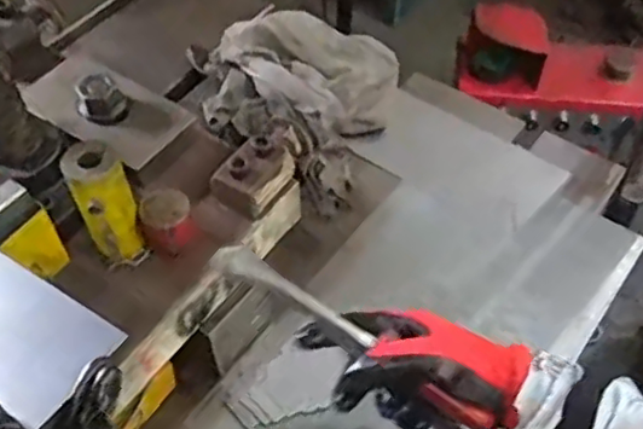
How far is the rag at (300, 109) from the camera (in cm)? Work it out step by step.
Endpoints: (191, 47), (380, 135)
Actual size ~ 24.1 cm
Apparent size = sqrt((380 - 191)**2 + (135 - 47)**2) = 208 px
Focal length ~ 720 px
Depth = focal length * actual size / apparent size = 720 * 24.1 / 208 = 83.4 cm
